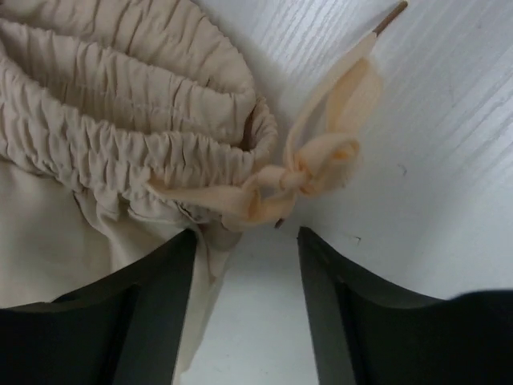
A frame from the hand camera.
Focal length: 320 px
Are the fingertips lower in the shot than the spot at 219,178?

Yes.

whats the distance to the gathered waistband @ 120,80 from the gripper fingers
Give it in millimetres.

The gap is 83 mm.

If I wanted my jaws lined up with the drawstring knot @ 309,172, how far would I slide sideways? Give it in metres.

From here, 0.025 m to the right.

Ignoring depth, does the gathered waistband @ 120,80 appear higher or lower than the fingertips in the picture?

The gathered waistband @ 120,80 is higher in the picture.

